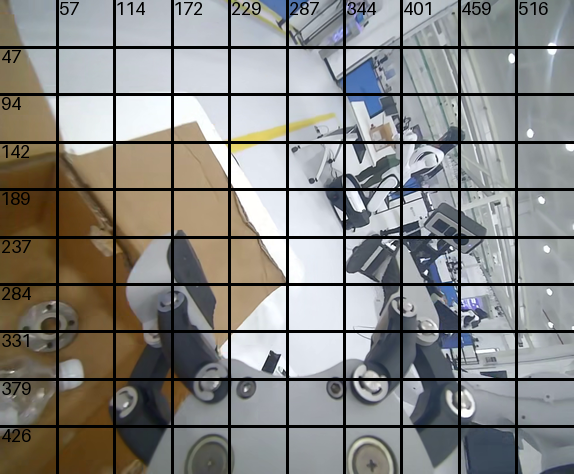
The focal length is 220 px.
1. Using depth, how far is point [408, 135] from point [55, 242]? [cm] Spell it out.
Two hundred thirty centimetres
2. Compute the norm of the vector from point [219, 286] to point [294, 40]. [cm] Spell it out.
Four hundred ninety-six centimetres
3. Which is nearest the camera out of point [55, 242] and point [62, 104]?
Point [55, 242]
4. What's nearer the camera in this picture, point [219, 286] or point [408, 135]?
Point [219, 286]
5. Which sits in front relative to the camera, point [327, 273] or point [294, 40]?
Point [327, 273]
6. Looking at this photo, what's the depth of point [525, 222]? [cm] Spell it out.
Five hundred thirty-three centimetres
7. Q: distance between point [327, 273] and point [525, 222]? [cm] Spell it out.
Six hundred seventy-five centimetres
